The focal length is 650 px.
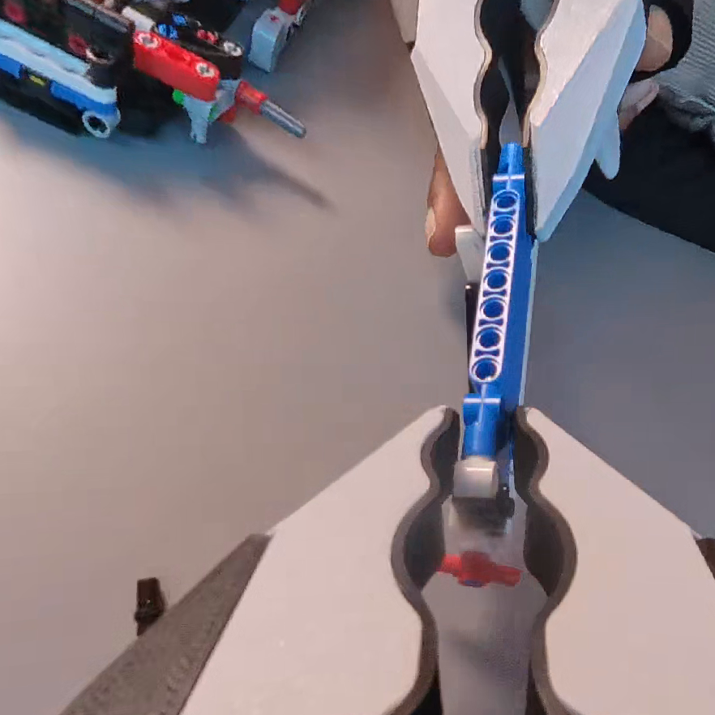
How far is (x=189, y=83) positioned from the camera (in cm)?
22.5

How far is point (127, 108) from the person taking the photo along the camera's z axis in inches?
8.97

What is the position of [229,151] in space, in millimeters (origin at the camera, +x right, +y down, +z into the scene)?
(-38, -64, 249)

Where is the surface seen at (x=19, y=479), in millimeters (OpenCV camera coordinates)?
(-73, 30, 162)

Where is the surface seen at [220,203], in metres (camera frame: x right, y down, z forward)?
(-0.039, -0.045, 0.234)

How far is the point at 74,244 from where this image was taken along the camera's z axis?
0.21m

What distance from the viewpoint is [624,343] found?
258 mm

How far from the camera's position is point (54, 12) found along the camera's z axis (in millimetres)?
214

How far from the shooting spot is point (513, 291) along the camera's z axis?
0.15 meters

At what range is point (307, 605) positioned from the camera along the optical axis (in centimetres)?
8.2

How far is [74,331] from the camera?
190 mm

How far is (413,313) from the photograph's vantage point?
23.2 centimetres
